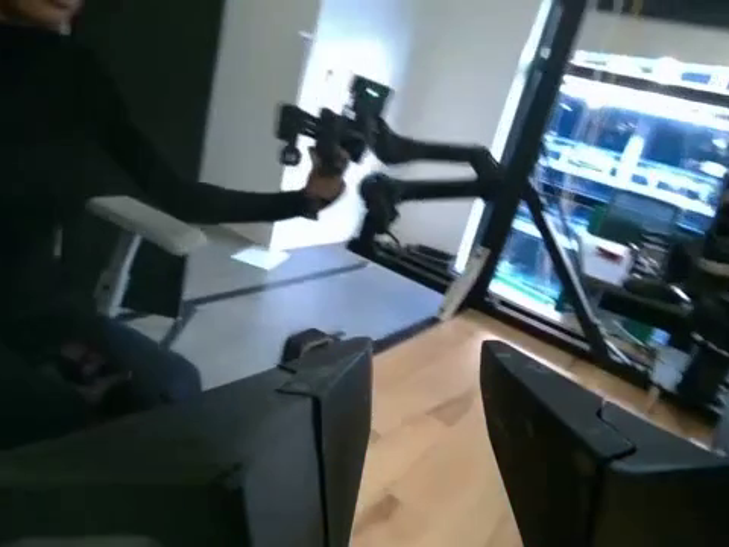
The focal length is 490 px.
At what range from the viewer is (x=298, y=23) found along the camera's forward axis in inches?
112.67

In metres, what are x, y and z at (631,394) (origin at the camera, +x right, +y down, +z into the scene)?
(0.377, 0.171, 0.672)

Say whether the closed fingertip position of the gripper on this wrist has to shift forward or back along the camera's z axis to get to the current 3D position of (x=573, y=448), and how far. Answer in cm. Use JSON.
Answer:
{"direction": "back", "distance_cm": 4.6}

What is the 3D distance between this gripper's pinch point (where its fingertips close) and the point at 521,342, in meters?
0.699

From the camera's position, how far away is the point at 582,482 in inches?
2.38

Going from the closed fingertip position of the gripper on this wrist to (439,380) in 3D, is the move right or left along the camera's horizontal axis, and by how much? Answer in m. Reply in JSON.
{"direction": "right", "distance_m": 0.075}

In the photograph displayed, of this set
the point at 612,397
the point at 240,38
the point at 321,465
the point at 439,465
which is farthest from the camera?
the point at 240,38

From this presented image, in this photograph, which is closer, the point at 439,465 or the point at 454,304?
the point at 439,465

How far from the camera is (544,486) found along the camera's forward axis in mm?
71

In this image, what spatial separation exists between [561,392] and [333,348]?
4.5 cm

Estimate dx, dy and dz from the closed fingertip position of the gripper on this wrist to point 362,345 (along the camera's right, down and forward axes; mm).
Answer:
(-15, -4, -7)

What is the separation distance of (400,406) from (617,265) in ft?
3.406

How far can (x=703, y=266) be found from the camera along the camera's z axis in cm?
55.4

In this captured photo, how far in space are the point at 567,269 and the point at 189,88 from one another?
160.5 cm

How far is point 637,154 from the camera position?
10.699 ft

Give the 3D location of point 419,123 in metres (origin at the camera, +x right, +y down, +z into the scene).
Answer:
(0.398, -1.061, 3.454)

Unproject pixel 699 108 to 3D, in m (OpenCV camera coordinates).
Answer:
(2.204, -1.084, 3.104)

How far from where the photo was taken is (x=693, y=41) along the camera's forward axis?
3.099 meters

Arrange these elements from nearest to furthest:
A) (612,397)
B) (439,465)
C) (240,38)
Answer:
1. (439,465)
2. (612,397)
3. (240,38)

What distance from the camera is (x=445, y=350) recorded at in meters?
0.657

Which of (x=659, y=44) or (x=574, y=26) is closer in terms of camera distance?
(x=574, y=26)

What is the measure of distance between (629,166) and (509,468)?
3766 millimetres

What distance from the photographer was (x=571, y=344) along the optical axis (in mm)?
773

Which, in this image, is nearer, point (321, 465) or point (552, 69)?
point (321, 465)

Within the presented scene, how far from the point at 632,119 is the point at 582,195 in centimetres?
58.8

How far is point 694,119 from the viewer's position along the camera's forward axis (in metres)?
3.125

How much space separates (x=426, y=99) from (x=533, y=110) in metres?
2.778
